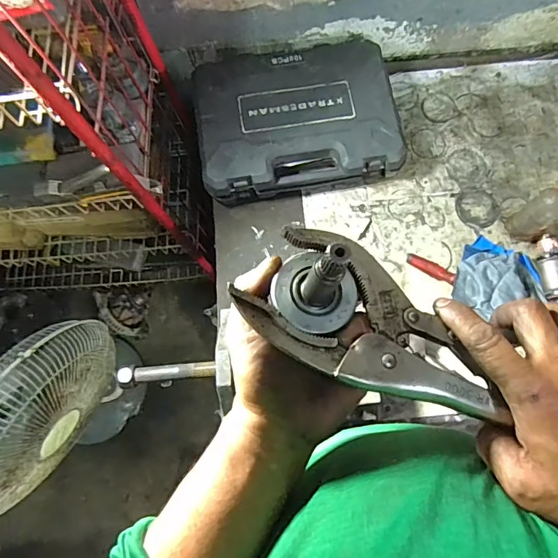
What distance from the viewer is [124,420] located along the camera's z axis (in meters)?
1.336

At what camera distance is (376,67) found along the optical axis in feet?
2.710

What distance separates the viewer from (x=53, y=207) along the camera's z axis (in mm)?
793

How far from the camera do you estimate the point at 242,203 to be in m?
0.864

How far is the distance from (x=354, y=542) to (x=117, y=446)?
4.075ft

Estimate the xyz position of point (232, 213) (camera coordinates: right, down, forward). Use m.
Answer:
(-0.087, -0.126, 0.861)

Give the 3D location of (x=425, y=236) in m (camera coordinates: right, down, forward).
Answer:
(0.276, -0.081, 0.826)

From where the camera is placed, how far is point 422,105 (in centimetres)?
89.6

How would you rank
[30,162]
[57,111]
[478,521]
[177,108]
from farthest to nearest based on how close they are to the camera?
[177,108] > [30,162] > [57,111] > [478,521]

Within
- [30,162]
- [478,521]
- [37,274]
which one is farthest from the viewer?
[37,274]

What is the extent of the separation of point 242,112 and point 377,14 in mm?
325

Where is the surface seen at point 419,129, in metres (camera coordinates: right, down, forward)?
(0.289, -0.307, 0.885)

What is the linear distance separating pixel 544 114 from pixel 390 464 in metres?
0.873

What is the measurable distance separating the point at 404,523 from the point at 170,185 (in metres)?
0.925

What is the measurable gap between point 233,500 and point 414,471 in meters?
0.114

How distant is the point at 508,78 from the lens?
35.08 inches

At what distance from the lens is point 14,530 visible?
4.121 ft

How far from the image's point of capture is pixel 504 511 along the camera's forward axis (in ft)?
0.837

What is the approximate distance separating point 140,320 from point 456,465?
1165 millimetres

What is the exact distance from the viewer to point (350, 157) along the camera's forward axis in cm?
79.2

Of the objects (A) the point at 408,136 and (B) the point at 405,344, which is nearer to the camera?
(B) the point at 405,344

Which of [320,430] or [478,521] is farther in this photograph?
[320,430]

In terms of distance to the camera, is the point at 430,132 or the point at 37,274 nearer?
the point at 430,132
